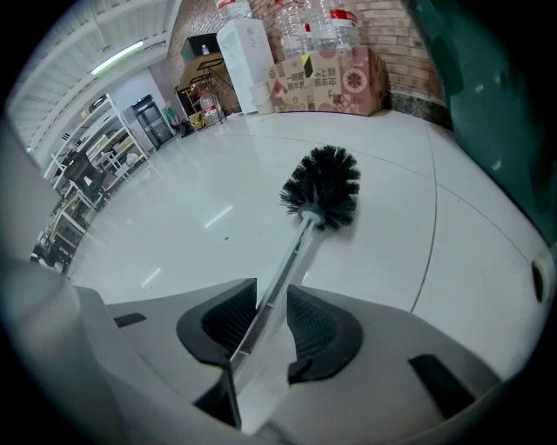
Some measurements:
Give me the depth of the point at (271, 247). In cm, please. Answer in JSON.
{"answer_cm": 15.0}
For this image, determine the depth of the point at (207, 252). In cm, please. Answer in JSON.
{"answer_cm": 16.5}
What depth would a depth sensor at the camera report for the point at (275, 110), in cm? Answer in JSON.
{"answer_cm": 76.3}
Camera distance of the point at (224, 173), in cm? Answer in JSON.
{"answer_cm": 30.9}
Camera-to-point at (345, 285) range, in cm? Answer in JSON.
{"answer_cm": 10.5}
